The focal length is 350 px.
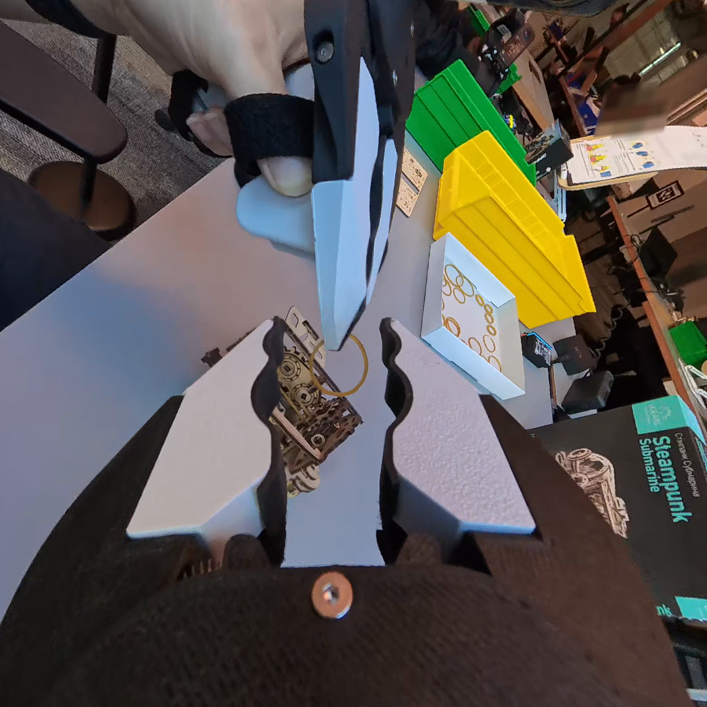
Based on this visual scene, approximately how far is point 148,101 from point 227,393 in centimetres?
156.3

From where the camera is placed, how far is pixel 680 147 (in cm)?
102.2

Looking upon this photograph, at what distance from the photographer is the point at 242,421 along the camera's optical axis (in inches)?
3.30

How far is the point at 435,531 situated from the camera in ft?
0.220

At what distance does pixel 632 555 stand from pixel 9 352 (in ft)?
1.557

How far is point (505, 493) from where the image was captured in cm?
7.0

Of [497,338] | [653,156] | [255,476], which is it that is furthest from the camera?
[653,156]

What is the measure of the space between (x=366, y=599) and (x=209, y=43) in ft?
0.564

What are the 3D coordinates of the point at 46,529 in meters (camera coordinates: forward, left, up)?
(0.163, 0.149, -0.085)

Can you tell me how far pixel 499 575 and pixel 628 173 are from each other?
1.305 meters

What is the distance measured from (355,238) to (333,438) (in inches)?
4.98

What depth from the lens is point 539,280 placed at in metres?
0.557

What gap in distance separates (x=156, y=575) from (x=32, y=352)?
0.197 m

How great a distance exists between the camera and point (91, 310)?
0.210 m

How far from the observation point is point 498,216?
48.7cm

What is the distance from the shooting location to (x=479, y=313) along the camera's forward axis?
55.0 cm

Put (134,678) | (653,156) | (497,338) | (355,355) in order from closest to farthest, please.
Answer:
(134,678) → (355,355) → (497,338) → (653,156)

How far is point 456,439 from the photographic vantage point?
3.19 inches

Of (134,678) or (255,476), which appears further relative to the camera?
(255,476)

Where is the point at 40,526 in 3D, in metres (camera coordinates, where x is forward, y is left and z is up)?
(0.162, 0.151, -0.083)

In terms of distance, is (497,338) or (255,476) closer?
(255,476)

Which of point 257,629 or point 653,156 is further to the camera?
point 653,156

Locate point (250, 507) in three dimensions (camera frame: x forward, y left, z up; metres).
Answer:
(0.068, 0.020, -0.030)
